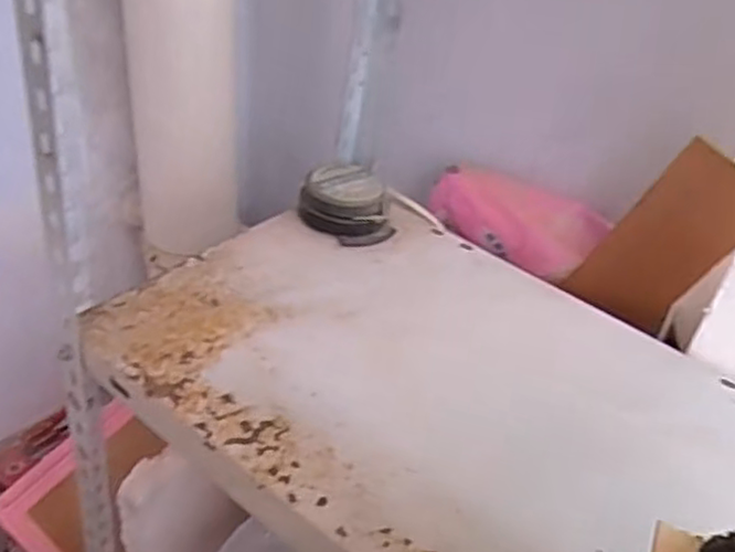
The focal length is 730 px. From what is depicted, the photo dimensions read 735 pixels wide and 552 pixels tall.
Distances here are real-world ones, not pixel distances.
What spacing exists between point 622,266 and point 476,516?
0.36 meters

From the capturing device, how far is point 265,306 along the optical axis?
0.52 metres

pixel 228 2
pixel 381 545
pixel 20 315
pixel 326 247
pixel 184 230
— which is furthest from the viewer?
pixel 20 315

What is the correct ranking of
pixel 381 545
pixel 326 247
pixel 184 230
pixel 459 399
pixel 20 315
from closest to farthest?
pixel 381 545 → pixel 459 399 → pixel 326 247 → pixel 184 230 → pixel 20 315

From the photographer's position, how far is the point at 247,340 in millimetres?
491

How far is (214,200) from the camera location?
0.81m

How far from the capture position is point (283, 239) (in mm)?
601

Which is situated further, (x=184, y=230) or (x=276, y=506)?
(x=184, y=230)

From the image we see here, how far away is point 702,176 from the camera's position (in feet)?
1.93

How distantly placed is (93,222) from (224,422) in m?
0.49

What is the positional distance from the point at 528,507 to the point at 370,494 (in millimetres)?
88

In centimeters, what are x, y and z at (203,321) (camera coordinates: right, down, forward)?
(-11.3, 3.2, 50.0)

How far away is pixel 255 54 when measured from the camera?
94.7 cm

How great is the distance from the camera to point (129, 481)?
708 millimetres

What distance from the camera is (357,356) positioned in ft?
1.58

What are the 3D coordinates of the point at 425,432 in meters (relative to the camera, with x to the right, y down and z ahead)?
(0.035, 0.094, 0.436)

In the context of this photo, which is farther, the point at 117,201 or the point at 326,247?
the point at 117,201

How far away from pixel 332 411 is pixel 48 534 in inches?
20.91

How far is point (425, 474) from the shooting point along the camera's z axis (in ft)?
1.36

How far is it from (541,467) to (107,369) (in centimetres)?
27.7

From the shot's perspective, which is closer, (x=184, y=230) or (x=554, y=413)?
(x=554, y=413)

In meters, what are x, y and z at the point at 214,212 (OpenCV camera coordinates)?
(-0.173, -0.072, 0.822)

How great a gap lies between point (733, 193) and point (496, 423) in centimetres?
30.0
